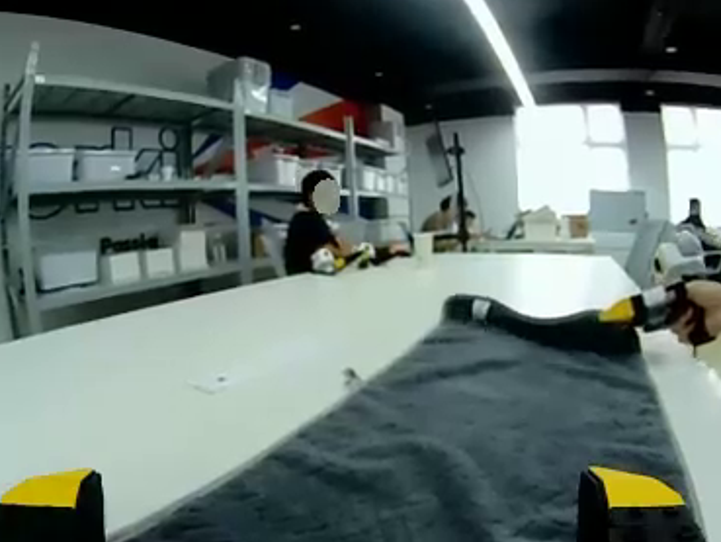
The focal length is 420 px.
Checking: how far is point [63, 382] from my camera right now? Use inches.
Depth: 17.8 in.
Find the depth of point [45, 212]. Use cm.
Approximately 197.9 cm.
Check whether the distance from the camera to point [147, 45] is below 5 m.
Yep
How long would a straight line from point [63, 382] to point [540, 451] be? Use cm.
Roughly 57.9 cm.
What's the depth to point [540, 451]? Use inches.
It's roughly 11.0 in from the lens.
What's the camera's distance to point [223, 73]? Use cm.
It's 276.1 cm away.
